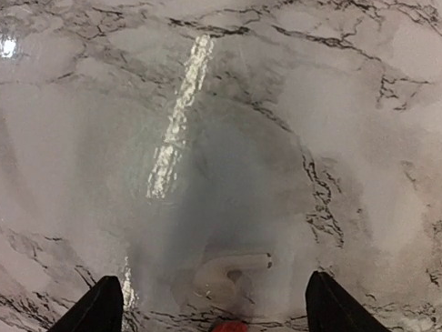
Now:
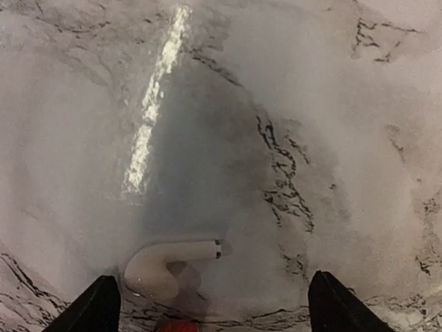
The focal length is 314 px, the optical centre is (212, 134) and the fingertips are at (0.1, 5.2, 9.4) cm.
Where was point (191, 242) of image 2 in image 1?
[248, 255]
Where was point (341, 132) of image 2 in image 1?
[366, 167]
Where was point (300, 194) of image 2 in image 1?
[334, 216]
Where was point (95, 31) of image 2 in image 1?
[174, 83]
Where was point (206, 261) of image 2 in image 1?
[259, 270]
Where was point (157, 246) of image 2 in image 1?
[221, 258]
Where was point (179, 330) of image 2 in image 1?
[233, 329]
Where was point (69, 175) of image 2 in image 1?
[147, 199]
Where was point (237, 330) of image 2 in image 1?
[278, 330]
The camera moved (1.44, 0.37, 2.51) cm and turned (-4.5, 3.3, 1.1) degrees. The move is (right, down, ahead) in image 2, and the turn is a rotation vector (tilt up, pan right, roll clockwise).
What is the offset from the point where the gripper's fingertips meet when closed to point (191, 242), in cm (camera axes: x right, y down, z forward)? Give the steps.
In image 1: (248, 255)
Lens distortion: too large to triangulate
Estimated depth ~ 9.6 cm
Right of the camera = (x - centre x) * depth / focal length = (191 - 212) * 9.6 / 314 = -0.6 cm
Down from the camera = (y - centre y) * depth / focal length = (242 - 134) * 9.6 / 314 = 3.3 cm
From the fingertips = (right, down, depth) - fingertips = (-0.6, 3.3, 9.6) - (0.1, 5.2, 9.4) = (-0.7, -1.9, 0.2) cm
Between the fingers? maybe
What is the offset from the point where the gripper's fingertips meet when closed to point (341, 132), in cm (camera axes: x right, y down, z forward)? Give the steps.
In image 1: (366, 167)
Lens distortion: too large to triangulate
Estimated depth ~ 9.6 cm
Right of the camera ~ 4.2 cm
Down from the camera ~ -0.1 cm
From the fingertips = (right, down, depth) - fingertips = (4.2, -0.1, 9.6) - (0.1, 5.2, 9.4) = (4.1, -5.3, 0.2) cm
Between the fingers? no
